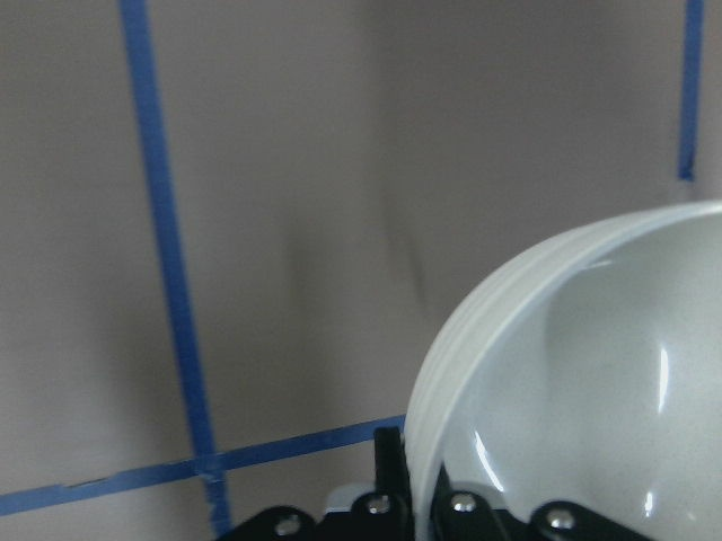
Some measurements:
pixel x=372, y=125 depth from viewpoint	23 centimeters.
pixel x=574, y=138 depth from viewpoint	24 centimeters.
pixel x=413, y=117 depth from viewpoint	23 centimeters.
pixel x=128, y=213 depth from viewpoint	22 centimeters.
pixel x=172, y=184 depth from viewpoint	22 centimeters.
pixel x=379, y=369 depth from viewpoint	25 centimeters.
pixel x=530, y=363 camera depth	20 centimeters.
